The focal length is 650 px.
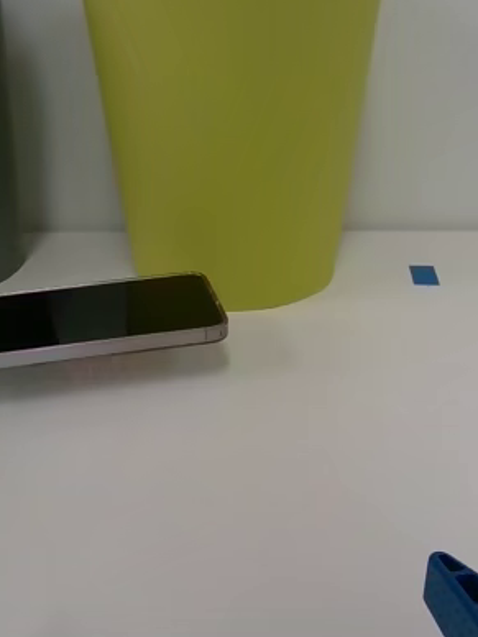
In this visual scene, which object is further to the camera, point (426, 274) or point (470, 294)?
point (426, 274)

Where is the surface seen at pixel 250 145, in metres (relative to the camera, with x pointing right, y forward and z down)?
(0.006, 0.404, -0.103)

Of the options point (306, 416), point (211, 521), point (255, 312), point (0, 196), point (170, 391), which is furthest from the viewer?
point (0, 196)

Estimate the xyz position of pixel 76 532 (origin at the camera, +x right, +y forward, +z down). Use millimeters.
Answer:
(-70, 266, 93)

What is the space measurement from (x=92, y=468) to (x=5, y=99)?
32.2 cm

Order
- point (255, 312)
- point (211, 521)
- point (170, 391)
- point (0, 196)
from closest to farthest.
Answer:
point (211, 521), point (170, 391), point (255, 312), point (0, 196)

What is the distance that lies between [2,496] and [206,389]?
0.428 feet

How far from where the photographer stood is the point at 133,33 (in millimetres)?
381

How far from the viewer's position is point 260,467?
1.008 feet

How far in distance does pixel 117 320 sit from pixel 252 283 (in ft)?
0.390

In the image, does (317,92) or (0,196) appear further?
(0,196)

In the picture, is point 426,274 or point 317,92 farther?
point 426,274

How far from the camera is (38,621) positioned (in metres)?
0.225

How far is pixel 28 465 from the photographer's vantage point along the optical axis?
1.009 feet

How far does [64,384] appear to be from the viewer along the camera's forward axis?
37.4cm

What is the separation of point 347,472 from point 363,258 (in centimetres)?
27.6

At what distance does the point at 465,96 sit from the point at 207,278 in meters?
0.274

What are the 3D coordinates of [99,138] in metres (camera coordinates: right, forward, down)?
(-0.125, 0.588, -0.160)

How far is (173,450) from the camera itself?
1.047 feet

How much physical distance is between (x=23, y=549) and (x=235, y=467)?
0.345 ft

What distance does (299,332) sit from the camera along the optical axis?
1.417 feet

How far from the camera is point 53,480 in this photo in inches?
11.71

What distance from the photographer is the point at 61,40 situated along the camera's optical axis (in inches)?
21.78
